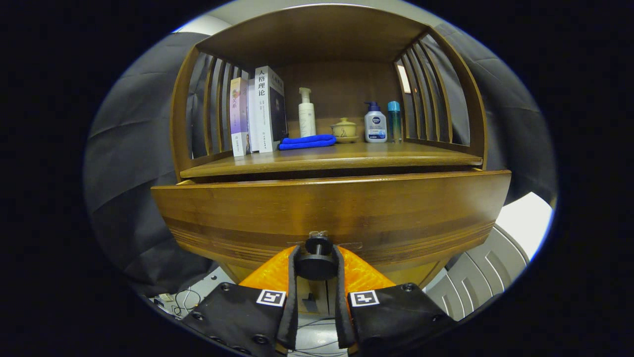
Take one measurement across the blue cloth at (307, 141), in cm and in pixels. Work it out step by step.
True size ≈ 13.2 cm
Opposite edges: (279, 144), (335, 139)
Size in pixels = √((335 − 279)² + (144 − 139)²) = 56 px
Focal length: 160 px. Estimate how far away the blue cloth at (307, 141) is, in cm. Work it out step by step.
Distance = focal length × true size / size in pixels = 160 × 13.2 / 56 = 37.7 cm
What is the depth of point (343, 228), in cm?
14.2
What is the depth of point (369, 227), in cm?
14.0
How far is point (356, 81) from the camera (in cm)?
43.1
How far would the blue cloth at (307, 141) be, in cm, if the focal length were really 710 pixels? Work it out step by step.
Distance = focal length × true size / size in pixels = 710 × 13.2 / 56 = 167.4 cm
